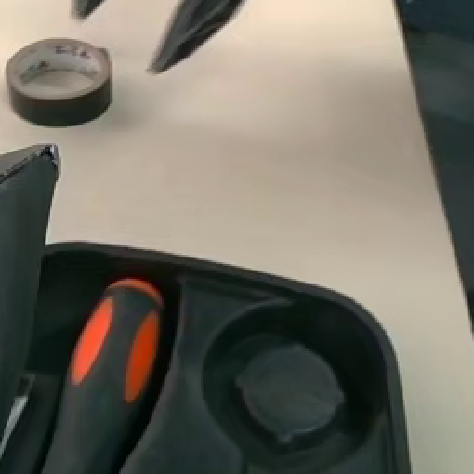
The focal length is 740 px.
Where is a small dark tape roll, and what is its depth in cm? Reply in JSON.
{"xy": [56, 80], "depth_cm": 36.3}
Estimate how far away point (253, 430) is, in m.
0.224
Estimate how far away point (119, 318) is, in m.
0.237
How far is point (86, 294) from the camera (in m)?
0.257
